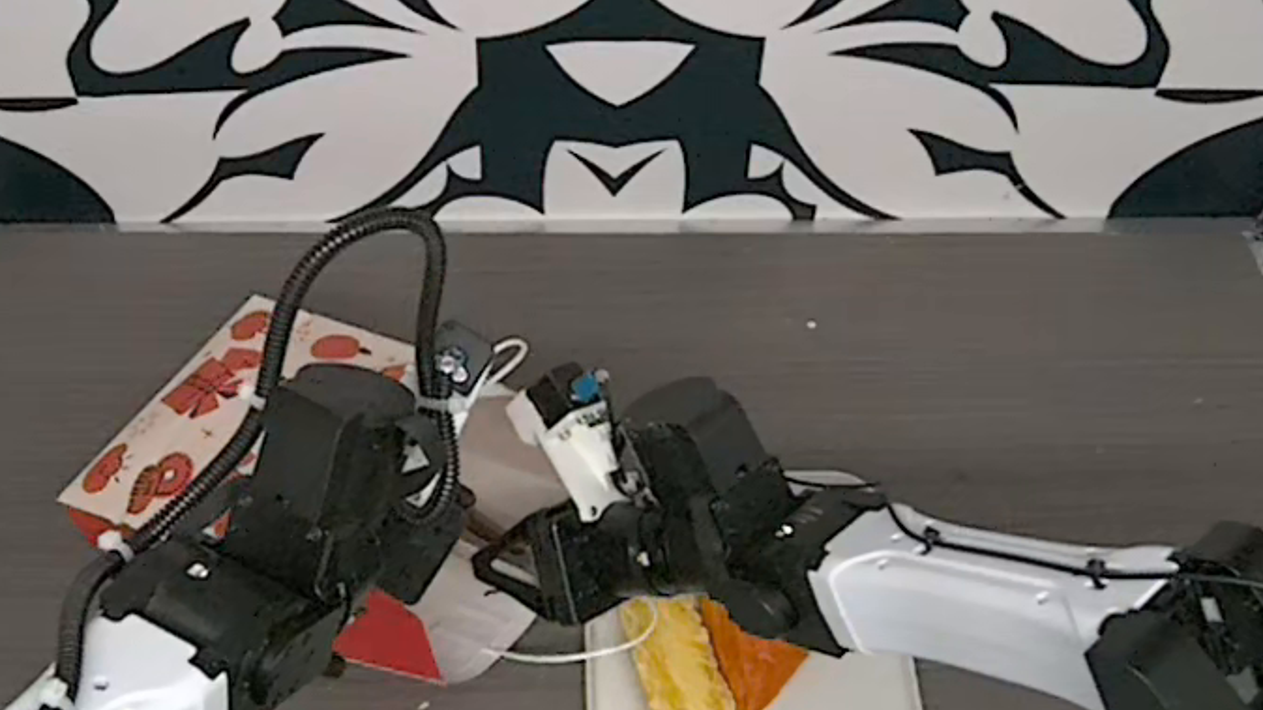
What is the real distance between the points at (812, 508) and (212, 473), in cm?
30.5
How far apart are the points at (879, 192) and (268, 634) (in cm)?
82.9
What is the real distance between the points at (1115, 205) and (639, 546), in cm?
68.7
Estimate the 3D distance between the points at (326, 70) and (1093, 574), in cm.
77.6
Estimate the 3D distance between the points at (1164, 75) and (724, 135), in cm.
36.2
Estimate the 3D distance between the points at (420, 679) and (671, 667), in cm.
16.8
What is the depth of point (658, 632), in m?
0.928
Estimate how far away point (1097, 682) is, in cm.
53.0
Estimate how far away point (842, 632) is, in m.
0.691
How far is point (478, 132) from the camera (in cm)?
119.6
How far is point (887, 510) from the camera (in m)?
0.700
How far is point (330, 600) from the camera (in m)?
0.621
